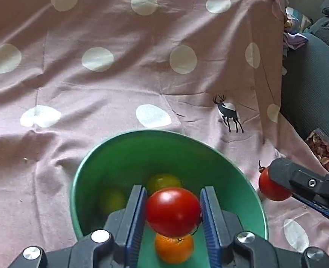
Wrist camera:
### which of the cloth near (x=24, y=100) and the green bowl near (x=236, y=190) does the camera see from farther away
the cloth

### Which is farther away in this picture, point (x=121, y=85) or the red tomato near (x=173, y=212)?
point (x=121, y=85)

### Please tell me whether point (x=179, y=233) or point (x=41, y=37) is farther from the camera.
point (x=41, y=37)

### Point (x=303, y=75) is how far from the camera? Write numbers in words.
sixty-four centimetres

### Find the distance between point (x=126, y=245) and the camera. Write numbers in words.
eight centimetres

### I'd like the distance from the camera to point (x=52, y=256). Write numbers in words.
seven centimetres

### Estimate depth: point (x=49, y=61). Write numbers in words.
forty centimetres

